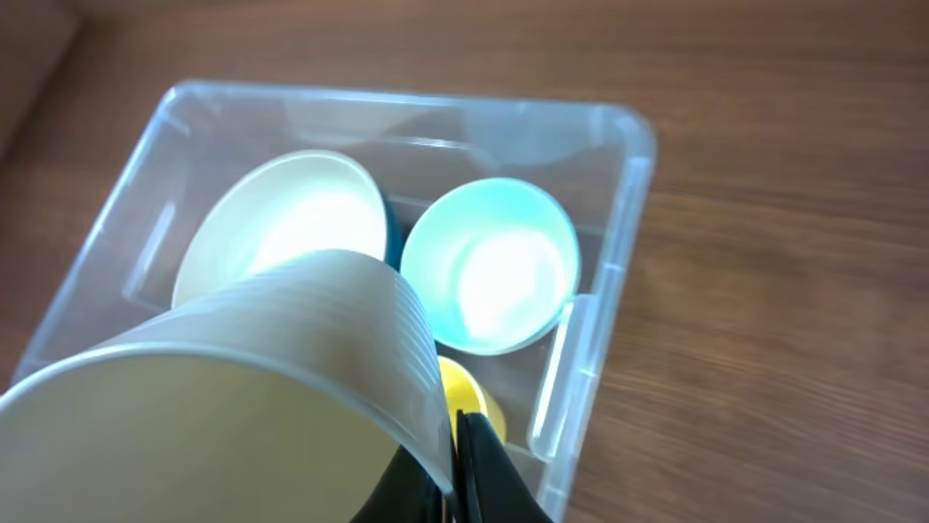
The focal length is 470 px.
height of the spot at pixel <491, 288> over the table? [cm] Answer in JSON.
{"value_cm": 2.5}

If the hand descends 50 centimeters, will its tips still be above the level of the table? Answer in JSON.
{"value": false}

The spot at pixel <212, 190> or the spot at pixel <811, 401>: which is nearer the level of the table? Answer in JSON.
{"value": "spot at pixel <811, 401>"}

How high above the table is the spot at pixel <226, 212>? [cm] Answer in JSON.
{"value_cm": 6.9}

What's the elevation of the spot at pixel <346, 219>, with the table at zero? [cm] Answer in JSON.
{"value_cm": 3.9}

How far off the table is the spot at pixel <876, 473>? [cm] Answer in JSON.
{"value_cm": 0.0}

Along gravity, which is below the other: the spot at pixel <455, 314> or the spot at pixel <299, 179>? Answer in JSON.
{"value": "spot at pixel <455, 314>"}

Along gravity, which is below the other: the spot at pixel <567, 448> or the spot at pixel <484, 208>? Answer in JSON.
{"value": "spot at pixel <484, 208>"}

